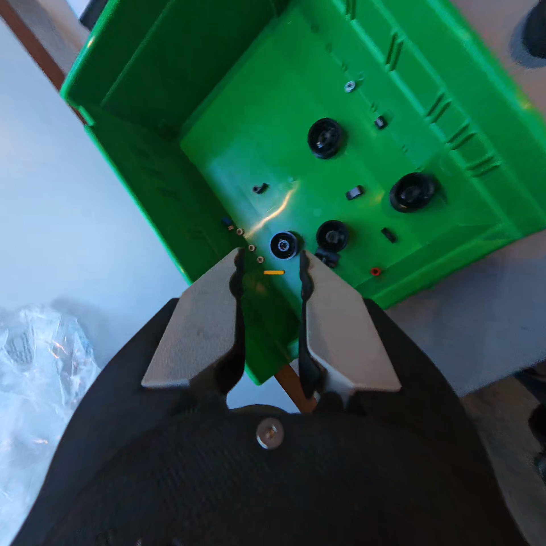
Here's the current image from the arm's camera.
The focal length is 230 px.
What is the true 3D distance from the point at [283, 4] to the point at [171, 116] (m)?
0.147 m

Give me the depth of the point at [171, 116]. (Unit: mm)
248 mm

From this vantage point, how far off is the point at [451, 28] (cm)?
11.2 cm

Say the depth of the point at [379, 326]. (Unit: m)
0.081 m

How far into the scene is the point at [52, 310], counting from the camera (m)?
0.250 m

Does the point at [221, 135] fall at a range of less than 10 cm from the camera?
no

